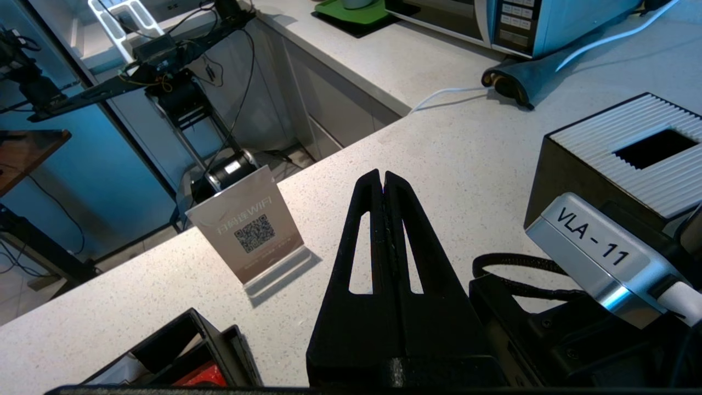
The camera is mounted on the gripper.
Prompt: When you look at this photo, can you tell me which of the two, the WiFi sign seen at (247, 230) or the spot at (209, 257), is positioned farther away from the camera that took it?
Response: The spot at (209, 257)

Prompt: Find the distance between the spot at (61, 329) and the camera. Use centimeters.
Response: About 49.0 centimeters

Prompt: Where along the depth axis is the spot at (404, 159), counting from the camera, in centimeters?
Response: About 59.5 centimeters

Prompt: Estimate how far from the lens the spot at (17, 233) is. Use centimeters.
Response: About 110.4 centimeters

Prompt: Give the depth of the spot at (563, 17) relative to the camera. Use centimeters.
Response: About 62.0 centimeters

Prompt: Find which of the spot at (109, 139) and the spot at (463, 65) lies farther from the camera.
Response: The spot at (109, 139)

